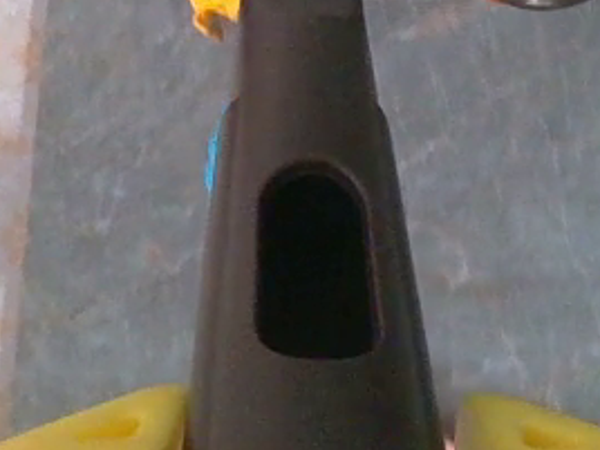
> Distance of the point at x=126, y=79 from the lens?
53.5cm
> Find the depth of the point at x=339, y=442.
7.5cm
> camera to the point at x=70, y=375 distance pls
58.2cm
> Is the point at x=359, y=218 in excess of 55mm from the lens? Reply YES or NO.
YES
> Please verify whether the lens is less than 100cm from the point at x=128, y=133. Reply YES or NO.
YES
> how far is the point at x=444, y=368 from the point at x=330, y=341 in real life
26.3cm
